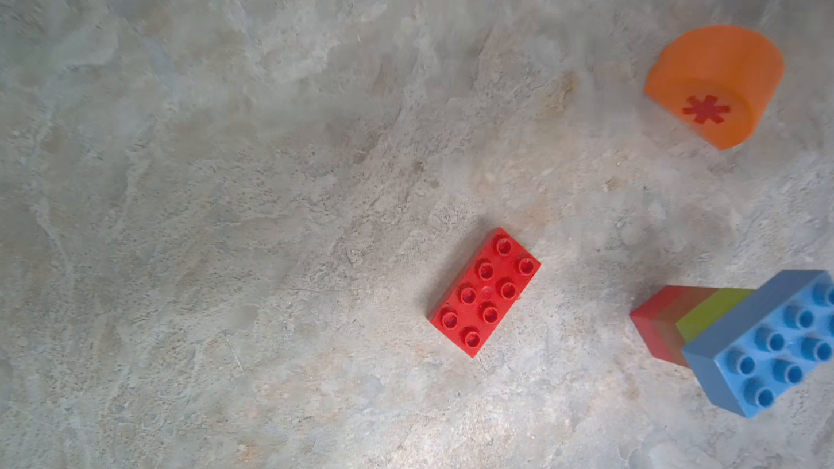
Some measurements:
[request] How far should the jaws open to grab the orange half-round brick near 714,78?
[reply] approximately 59 mm
